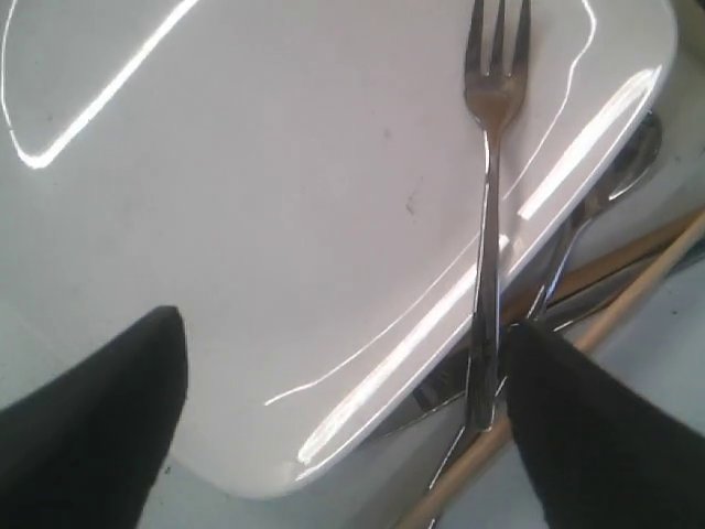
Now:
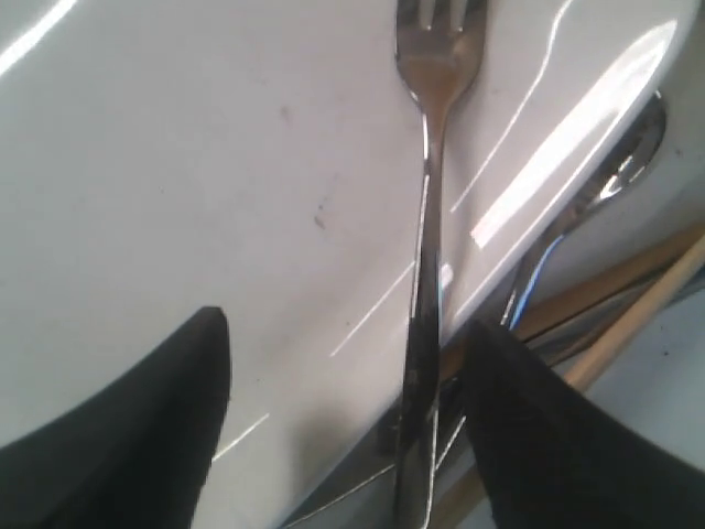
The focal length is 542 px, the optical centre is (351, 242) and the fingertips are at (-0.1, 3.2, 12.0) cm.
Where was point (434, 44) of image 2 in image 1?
[491, 84]
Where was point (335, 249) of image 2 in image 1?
[421, 228]
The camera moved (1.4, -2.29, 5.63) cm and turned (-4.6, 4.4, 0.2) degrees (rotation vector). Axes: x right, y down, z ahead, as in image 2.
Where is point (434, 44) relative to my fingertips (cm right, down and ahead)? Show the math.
Match in image 1: (491, 84)
Lens distortion: small, but there's too little parallax to triangulate reliably
Depth by eye ≈ 13.8 cm
Right of the camera = (x - centre x) × depth / focal length = (434 - 351) × 13.8 / 542 = 2.1 cm
Down from the camera = (y - centre y) × depth / focal length = (44 - 242) × 13.8 / 542 = -5.0 cm
Offset = (right, down, depth) - fingertips = (2.1, -5.0, 13.8) - (-0.1, 3.2, 12.0) = (2.2, -8.2, 1.8) cm
Between the fingers? no
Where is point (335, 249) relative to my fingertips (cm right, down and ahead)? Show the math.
Match in image 1: (421, 228)
Lens distortion: small
With the camera's turn undone = (421, 228) rotated by (4.6, -4.4, -0.2) degrees = (379, 184)
Parallax in y = 184 - 249 = -65 px
Pixels from centre = 184 - 242 = -58 px
Depth = (focal length × move down - pixels from centre × move ahead) / parallax = (542 × (-2.29) - (-58) × 5.63) / (-65) = (-1241.18 - (-326.54)) / (-65) = -914.64 / (-65) = 14.1 cm
Right of the camera = (x - centre x) × depth / focal length = (335 - 351) × 14.1 / 542 = -0.4 cm
Down from the camera = (y - centre y) × depth / focal length = (249 - 242) × 14.1 / 542 = 0.2 cm
Offset = (right, down, depth) - fingertips = (-0.4, 0.2, 14.1) - (-0.1, 3.2, 12.0) = (-0.3, -3.0, 2.1) cm
Between the fingers? no
